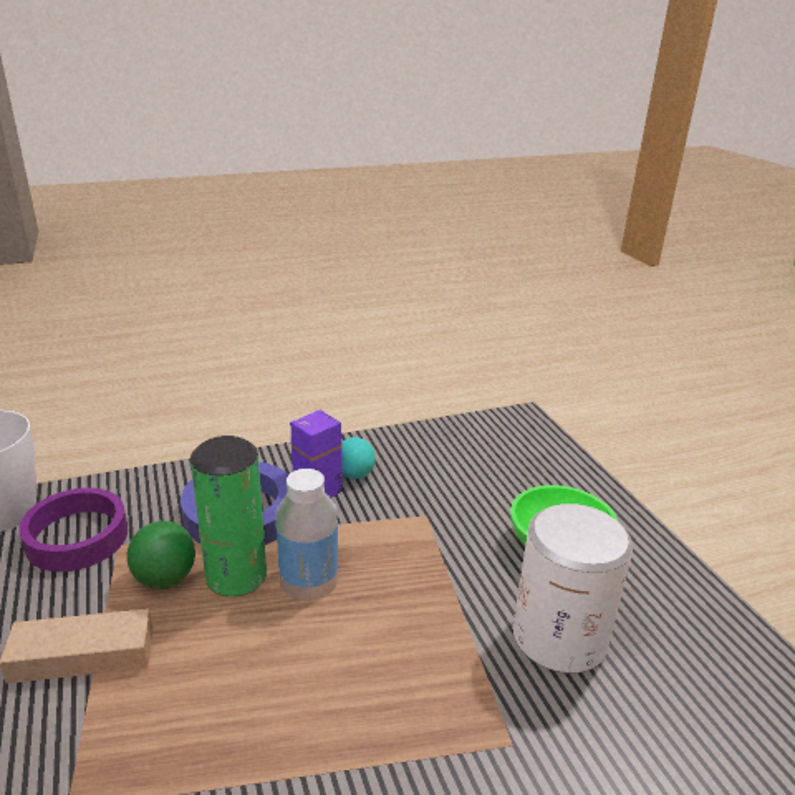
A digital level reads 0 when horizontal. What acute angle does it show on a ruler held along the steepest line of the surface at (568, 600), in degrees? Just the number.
90
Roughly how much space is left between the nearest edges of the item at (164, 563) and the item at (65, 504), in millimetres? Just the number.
36
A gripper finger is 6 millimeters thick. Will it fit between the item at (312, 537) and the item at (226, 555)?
yes
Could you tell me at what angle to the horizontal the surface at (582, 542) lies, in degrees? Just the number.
0
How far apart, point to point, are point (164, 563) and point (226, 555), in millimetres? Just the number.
52
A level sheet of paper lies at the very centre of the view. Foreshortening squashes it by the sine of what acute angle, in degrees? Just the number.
30
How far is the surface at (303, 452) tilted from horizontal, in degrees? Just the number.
90
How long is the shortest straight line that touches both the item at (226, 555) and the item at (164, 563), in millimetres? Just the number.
7
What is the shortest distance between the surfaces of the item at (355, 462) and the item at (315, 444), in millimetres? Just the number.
8
